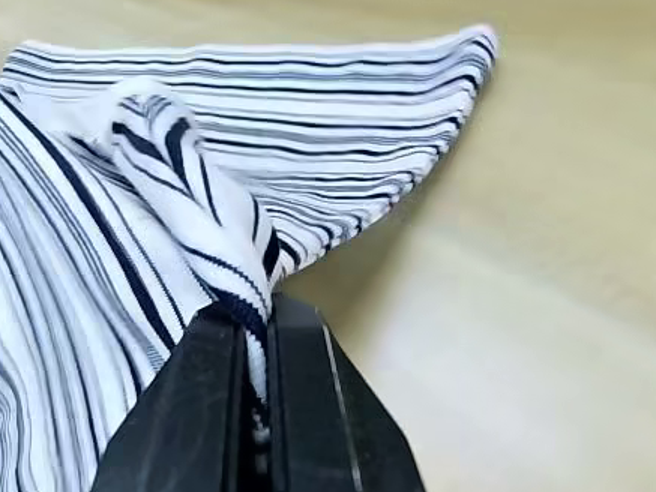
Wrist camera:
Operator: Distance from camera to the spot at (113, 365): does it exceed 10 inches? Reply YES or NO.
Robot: NO
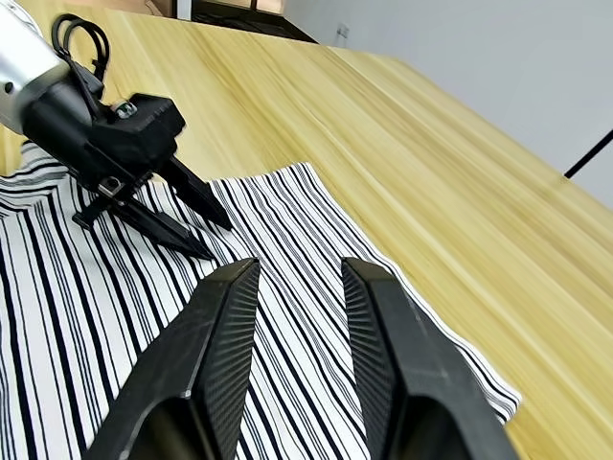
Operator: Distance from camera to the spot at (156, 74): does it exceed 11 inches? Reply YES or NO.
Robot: YES
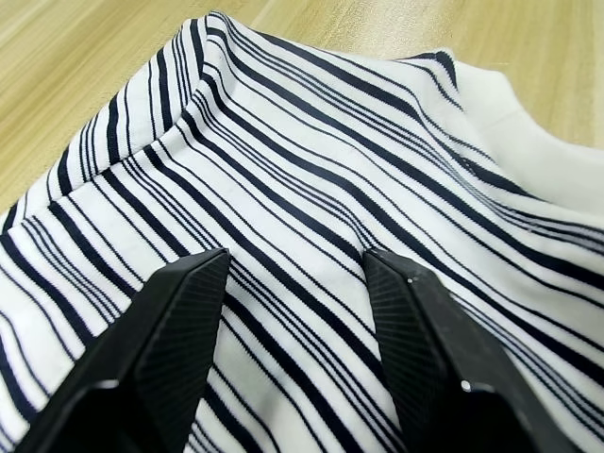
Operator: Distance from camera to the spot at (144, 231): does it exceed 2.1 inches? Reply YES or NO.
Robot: YES
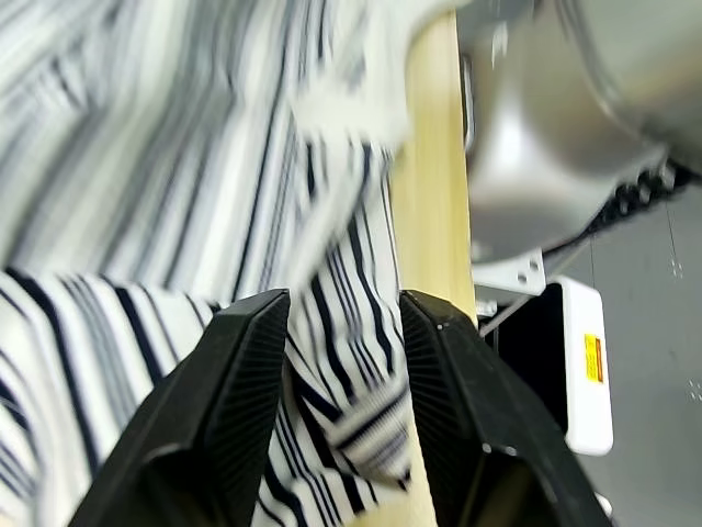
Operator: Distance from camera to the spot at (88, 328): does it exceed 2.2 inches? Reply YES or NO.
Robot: YES
